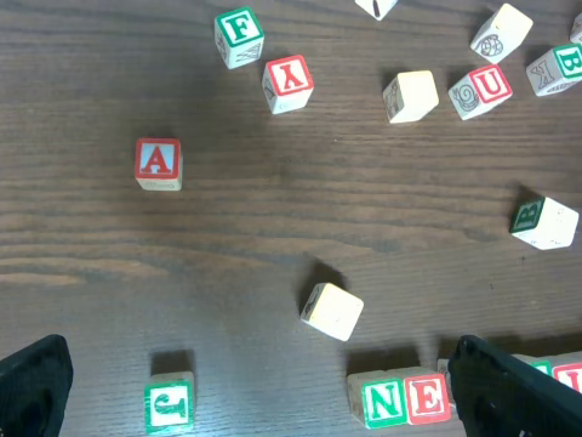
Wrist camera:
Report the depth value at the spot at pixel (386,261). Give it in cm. 32.0
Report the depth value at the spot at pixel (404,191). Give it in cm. 33.5
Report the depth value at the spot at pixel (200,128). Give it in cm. 31.2
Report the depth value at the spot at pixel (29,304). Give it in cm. 26.2
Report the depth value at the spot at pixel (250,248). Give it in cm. 30.1
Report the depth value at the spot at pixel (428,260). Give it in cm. 32.7
